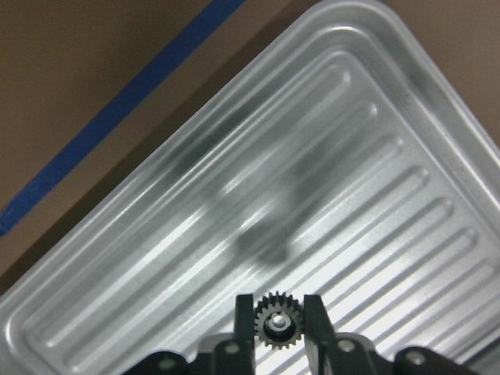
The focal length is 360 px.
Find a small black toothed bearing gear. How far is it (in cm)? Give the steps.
Location: (278, 312)
Edge pixels: (279, 294), (279, 348)
Span in pixels = 348 - 294 = 54 px
True span ≈ 2.2 cm
Distance = focal length × true span / span in pixels = 360 × 2.2 / 54 = 14.7 cm
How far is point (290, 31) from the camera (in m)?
0.152
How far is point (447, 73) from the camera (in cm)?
16.9
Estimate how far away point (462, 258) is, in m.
0.183
